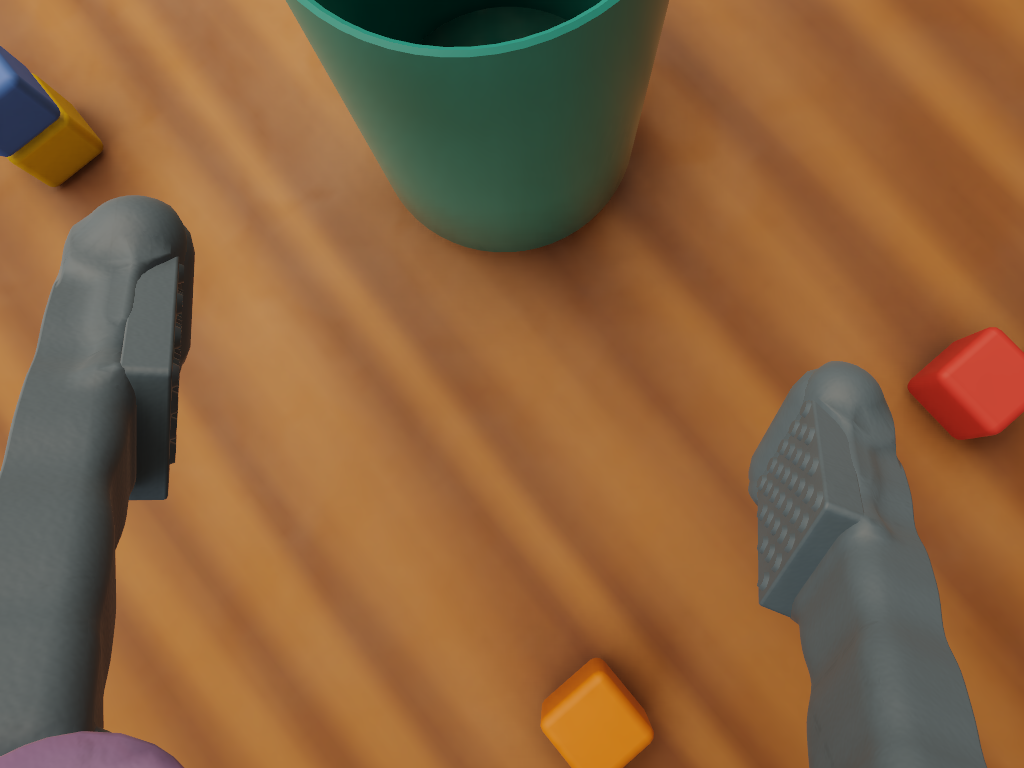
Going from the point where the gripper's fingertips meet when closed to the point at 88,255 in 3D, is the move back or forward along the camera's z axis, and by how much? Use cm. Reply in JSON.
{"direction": "back", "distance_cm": 3.0}

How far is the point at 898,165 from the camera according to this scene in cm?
25.7

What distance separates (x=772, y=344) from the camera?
25.1 cm

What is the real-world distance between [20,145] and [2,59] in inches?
1.06

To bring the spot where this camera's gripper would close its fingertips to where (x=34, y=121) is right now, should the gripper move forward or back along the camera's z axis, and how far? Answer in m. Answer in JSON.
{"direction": "forward", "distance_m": 0.108}

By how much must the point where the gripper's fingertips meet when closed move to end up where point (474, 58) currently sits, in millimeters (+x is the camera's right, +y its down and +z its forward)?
(-5, -54, 7)

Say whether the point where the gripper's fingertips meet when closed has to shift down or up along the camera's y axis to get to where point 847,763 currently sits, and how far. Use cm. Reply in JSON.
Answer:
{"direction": "down", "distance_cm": 4.6}

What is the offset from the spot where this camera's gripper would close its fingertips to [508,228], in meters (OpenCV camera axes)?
(0.001, -0.041, 0.099)

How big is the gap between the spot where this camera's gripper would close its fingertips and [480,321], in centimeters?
12.3

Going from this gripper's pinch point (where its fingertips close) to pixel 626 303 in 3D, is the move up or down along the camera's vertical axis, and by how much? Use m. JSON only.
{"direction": "up", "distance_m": 0.021}

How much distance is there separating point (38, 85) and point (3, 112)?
1.8 cm

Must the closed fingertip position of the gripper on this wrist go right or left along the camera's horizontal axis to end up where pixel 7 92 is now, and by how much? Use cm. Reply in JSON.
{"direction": "left", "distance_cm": 14.6}

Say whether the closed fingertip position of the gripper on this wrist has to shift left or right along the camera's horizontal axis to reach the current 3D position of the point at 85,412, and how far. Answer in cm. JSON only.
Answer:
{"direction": "left", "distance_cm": 4.4}

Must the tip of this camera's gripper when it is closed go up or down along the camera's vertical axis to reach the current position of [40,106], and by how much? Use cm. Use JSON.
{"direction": "up", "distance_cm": 8.0}

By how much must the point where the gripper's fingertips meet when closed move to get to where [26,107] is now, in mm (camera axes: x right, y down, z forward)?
(-145, -79, 102)

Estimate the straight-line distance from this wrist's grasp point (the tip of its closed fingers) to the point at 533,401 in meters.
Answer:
0.118

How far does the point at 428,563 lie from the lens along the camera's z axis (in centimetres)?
24.7

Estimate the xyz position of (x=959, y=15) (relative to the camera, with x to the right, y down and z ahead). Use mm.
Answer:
(151, -124, 264)

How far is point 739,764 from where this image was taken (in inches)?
9.16
